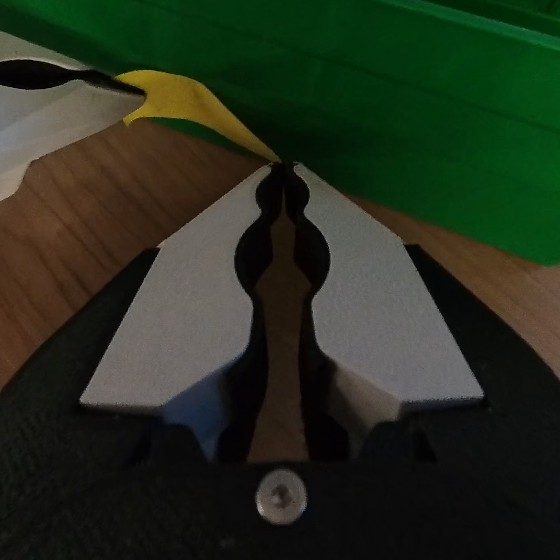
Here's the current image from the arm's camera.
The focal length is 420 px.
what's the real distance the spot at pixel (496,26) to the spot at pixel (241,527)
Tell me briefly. Roughly 101 mm in a straight line.
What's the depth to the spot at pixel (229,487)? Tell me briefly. Depth: 57 mm.
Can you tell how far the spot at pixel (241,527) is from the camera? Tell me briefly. Roughly 54 mm from the viewpoint.
